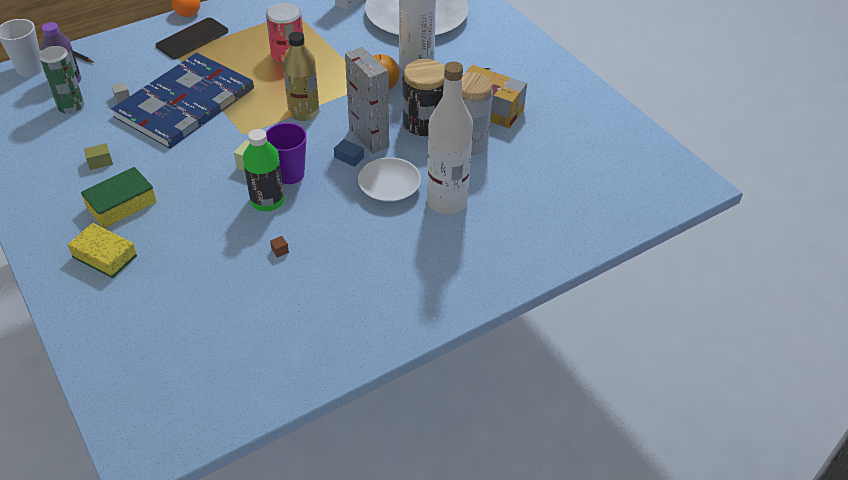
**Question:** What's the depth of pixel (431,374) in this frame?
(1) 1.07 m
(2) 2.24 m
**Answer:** 2

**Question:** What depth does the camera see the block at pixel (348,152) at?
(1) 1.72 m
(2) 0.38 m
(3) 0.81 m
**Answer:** 1

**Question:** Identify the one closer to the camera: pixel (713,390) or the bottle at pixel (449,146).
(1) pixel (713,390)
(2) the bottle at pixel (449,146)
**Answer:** 2

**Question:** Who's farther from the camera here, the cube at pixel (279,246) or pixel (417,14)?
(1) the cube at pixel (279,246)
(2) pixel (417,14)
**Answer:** 2

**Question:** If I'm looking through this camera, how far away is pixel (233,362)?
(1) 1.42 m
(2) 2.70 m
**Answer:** 1

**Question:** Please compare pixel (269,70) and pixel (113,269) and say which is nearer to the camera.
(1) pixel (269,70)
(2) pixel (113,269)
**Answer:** 2

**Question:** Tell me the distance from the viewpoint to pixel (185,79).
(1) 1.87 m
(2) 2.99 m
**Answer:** 1

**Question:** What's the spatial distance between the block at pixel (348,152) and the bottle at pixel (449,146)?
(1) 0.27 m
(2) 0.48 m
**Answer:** 1

